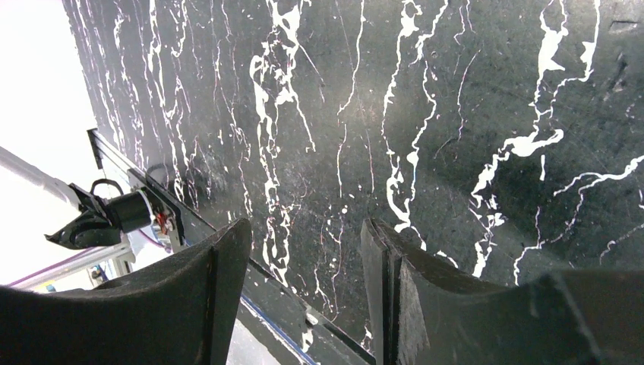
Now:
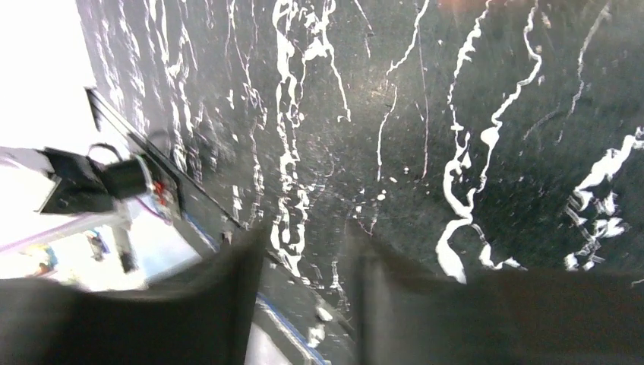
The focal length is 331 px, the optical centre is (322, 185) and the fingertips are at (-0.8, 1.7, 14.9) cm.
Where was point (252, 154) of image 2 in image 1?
[241, 182]
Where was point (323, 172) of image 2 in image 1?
[298, 193]
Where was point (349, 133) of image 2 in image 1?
[315, 161]
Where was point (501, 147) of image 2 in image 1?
[421, 166]
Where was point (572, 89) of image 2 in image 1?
[457, 123]
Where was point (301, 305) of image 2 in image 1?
[292, 313]
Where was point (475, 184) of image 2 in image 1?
[408, 195]
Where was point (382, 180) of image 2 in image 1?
[343, 197]
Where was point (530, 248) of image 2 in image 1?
[451, 241]
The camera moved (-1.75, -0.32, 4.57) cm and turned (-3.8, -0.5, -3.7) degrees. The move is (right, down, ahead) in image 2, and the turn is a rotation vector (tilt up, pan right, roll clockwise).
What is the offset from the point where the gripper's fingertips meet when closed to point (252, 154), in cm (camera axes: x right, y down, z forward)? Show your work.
In image 1: (241, 182)
Lens distortion: small
Without the rotation = (241, 182) rotated by (3.8, 0.5, 3.7) degrees = (245, 155)
Disparity in x = 245 - 252 = -7 px, too small to triangulate
Depth by eye: about 28.7 cm
Right of the camera = (x - centre x) * depth / focal length = (252 - 322) * 28.7 / 331 = -6.1 cm
Down from the camera = (y - centre y) * depth / focal length = (154 - 185) * 28.7 / 331 = -2.7 cm
From the fingertips = (right, down, depth) - fingertips = (-6.1, -2.7, 28.7) - (-0.8, 1.7, 14.9) = (-5.3, -4.4, 13.8) cm
Between the fingers? no
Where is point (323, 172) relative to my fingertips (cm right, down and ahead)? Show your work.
In image 1: (298, 193)
Lens distortion: small
Without the rotation = (298, 193) rotated by (3.8, 0.5, 3.7) degrees = (301, 170)
Disparity in x = 301 - 323 = -22 px
Pixels from centre = 301 - 322 = -21 px
Depth = (focal length * move right - pixels from centre * move ahead) / disparity = (331 * (-1.75) - (-21) * 4.57) / (-22) = (-579.25 - (-95.97)) / (-22) = -483.28 / (-22) = 22.0 cm
Right of the camera = (x - centre x) * depth / focal length = (323 - 322) * 22.0 / 331 = 0.1 cm
Down from the camera = (y - centre y) * depth / focal length = (172 - 185) * 22.0 / 331 = -0.9 cm
From the fingertips = (right, down, depth) - fingertips = (0.1, -0.9, 22.0) - (-0.8, 1.7, 14.9) = (0.9, -2.6, 7.1) cm
Between the fingers? no
